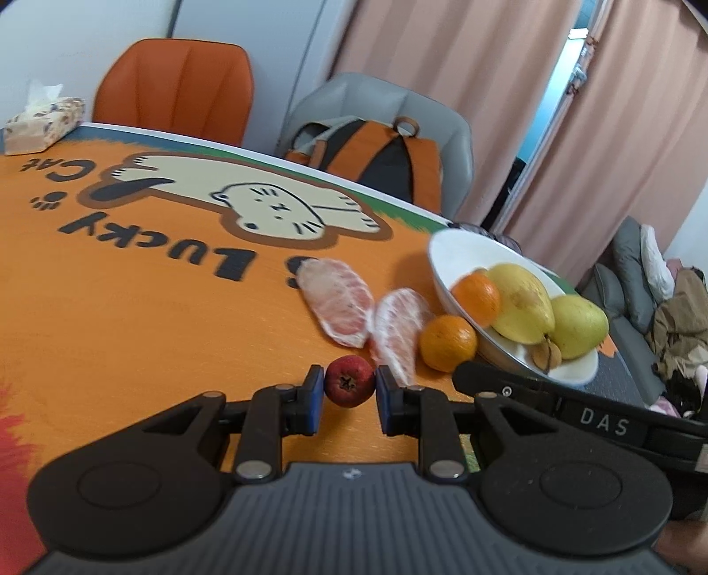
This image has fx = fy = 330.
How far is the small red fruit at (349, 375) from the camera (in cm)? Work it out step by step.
Physical size ≈ 2.3 cm
Endpoints: (349, 355), (349, 408)
Apparent size = 408 - 355 = 53 px
Distance = focal length * physical size / apparent size = 330 * 2.3 / 53 = 14.3 cm
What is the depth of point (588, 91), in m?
1.035
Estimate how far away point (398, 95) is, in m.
0.753
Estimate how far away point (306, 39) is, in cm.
75.7
